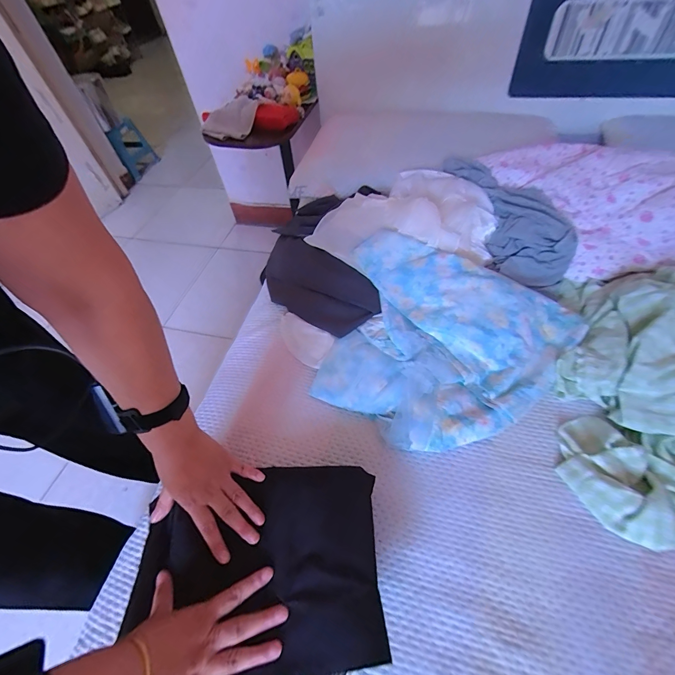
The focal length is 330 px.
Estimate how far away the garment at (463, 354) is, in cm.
57.5
